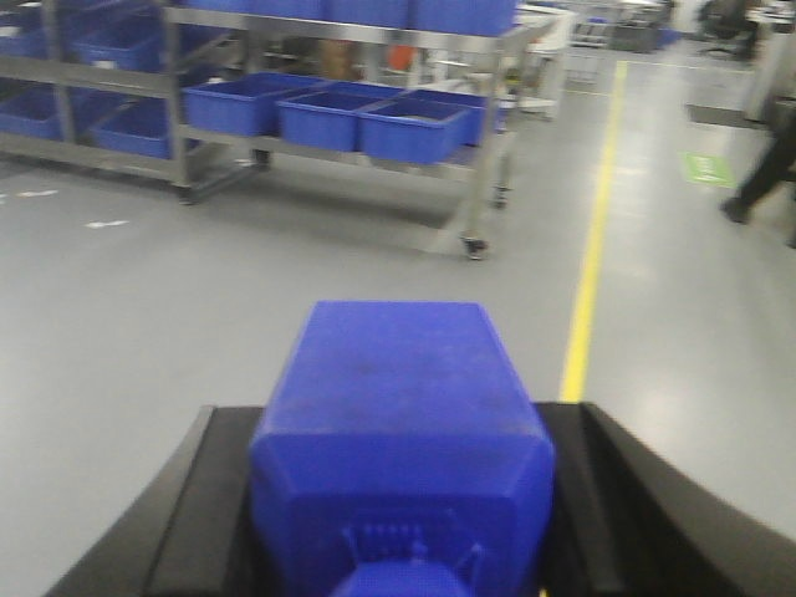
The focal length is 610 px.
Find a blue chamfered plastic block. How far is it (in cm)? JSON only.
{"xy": [402, 454], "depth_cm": 8.3}
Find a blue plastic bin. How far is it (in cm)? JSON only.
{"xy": [236, 106], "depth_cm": 249.2}
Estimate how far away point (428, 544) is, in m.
0.081
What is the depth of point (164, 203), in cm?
281.4
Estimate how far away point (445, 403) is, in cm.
9.2
